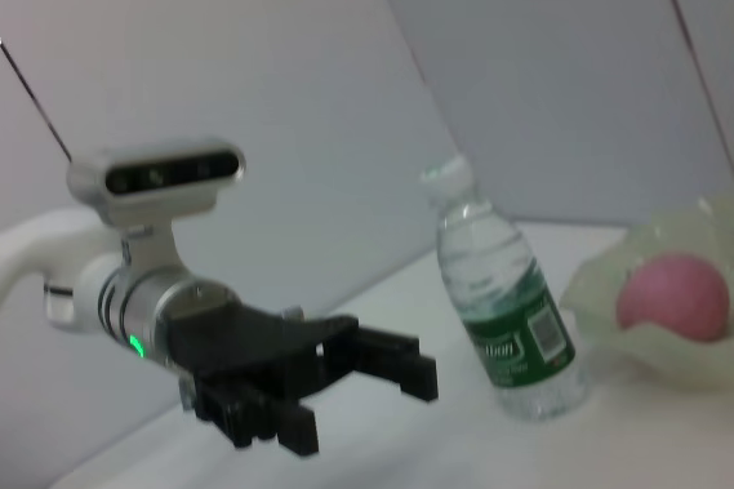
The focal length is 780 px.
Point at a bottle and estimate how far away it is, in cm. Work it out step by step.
Location: (492, 274)
Edges: (441, 168), (557, 414)
Size in the image = sqrt((557 - 441)**2 + (414 - 168)**2) = 272 px
True size ~ 17.8 cm
Distance from the camera = focal length * true size / size in the image = 780 * 17.8 / 272 = 51.0 cm
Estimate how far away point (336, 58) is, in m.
0.889
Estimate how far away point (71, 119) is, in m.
0.798
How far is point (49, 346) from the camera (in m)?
0.820
